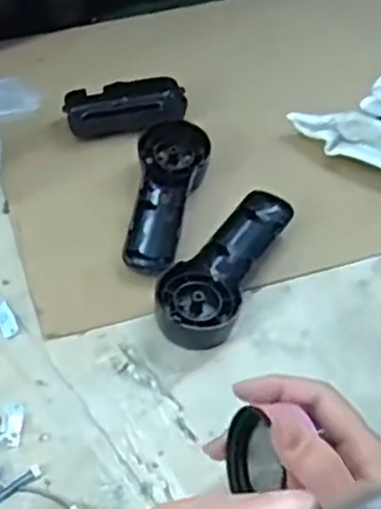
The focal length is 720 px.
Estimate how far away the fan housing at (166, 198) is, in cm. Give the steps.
Opposite edges: (177, 120), (155, 275)
Actual size ≈ 12.8 cm
Size in the image = √((177 - 155)² + (275 - 120)²) = 157 px
Depth = focal length × actual size / size in the image = 720 × 12.8 / 157 = 58.7 cm
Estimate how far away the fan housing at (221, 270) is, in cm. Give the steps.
Opposite edges: (258, 190), (175, 344)
Actual size ≈ 13.3 cm
Size in the image = √((258 - 175)² + (344 - 190)²) = 175 px
Depth = focal length × actual size / size in the image = 720 × 13.3 / 175 = 54.7 cm
